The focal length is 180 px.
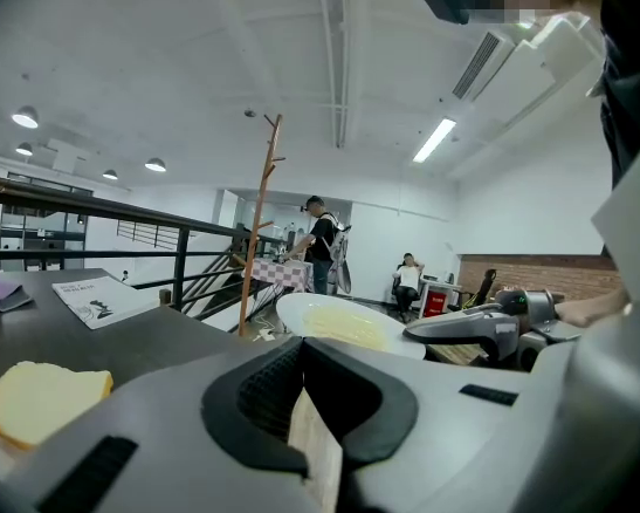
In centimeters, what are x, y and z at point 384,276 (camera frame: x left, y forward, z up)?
(-138.8, 374.1, -44.1)

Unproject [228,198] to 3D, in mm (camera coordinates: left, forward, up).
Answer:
(2595, 4525, 1676)

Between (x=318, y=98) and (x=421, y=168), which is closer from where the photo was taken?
(x=318, y=98)

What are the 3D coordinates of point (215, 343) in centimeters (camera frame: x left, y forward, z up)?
(19.2, 28.0, -16.6)

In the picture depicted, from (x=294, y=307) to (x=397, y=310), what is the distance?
3.713m

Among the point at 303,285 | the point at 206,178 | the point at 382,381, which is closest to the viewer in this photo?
the point at 382,381

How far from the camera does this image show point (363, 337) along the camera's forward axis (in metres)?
0.162

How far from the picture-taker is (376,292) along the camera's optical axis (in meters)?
3.739

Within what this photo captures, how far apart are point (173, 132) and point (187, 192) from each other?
161.8cm

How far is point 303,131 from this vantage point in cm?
341.4

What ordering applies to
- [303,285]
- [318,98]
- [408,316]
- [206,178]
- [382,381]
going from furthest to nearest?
[206,178] → [408,316] → [318,98] → [303,285] → [382,381]

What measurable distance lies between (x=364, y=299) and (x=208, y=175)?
4.737 metres

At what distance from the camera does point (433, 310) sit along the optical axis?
3.291m

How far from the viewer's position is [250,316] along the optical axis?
76.67 inches

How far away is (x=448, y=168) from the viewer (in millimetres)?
3357

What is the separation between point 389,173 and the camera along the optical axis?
3.676 meters

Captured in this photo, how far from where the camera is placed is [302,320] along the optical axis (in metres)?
0.161

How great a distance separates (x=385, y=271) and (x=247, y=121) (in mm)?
4415

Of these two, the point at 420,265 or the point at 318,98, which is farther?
the point at 420,265

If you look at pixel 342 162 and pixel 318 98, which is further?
pixel 342 162

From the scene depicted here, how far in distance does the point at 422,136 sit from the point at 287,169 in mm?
2897

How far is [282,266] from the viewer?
176.2 cm

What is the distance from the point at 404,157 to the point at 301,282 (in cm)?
383.1
